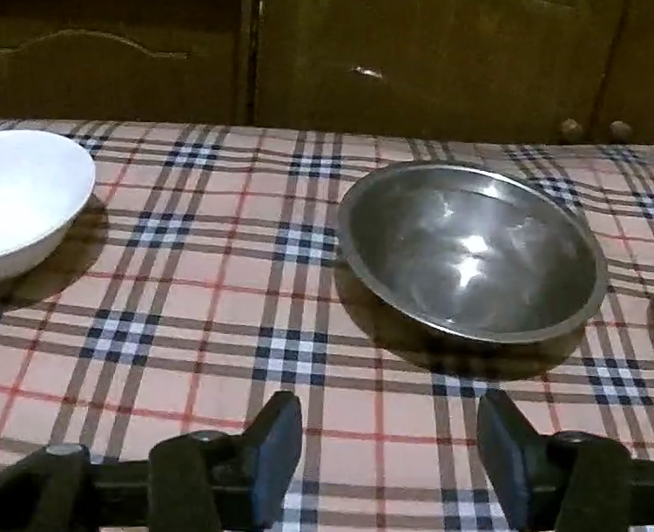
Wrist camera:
Query: Give me the range from the camera to the spot at 529,482.
Result: ~99 mm
Query: Give me the range from the camera to the plaid-covered table at 183,324.
Result: ~375 mm
Query: Give me the range from the camera to the steel bowl at 470,265.
Result: ~435 mm
